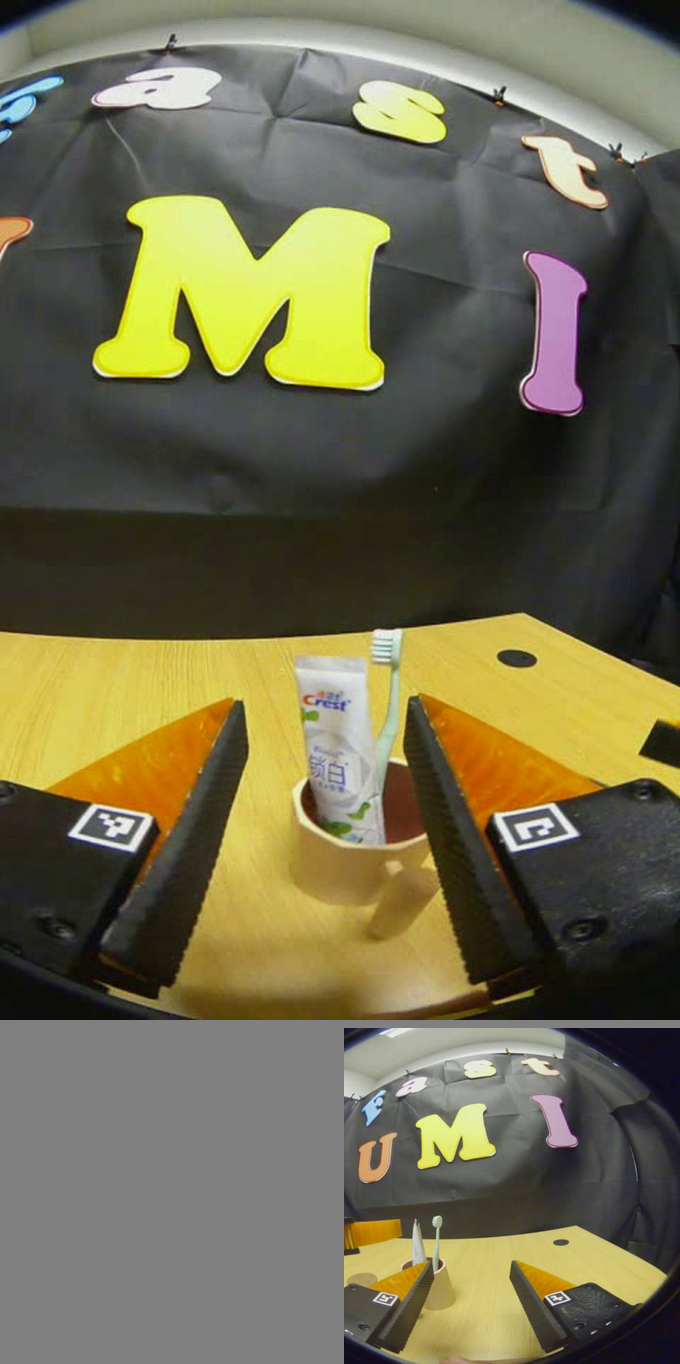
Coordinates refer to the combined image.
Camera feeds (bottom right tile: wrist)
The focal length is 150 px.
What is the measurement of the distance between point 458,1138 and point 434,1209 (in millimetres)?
360

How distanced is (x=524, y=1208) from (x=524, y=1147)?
27.0cm

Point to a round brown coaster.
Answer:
(361,1278)

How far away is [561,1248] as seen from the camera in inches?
16.18

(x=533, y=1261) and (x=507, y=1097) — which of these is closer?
(x=533, y=1261)

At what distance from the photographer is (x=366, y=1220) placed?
503 mm

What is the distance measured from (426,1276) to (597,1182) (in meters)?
0.667

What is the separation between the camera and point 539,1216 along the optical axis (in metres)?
0.585

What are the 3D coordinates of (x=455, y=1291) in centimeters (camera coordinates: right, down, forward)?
(-10.0, 22.6, 23.0)

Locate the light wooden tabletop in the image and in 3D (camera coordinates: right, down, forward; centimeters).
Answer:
(497, 1261), at (-2.9, 20.2, 37.0)

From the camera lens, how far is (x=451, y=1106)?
559mm

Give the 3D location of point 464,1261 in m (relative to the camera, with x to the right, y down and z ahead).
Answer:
(-0.126, 0.213, 0.370)

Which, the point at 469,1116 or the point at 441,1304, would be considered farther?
the point at 469,1116

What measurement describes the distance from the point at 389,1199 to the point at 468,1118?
0.570 metres

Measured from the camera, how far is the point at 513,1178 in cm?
56.1

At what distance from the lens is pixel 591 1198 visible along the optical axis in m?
0.580

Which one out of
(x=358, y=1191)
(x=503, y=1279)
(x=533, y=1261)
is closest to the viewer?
(x=503, y=1279)

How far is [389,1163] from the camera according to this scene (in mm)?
532

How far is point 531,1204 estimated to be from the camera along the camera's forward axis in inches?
22.72
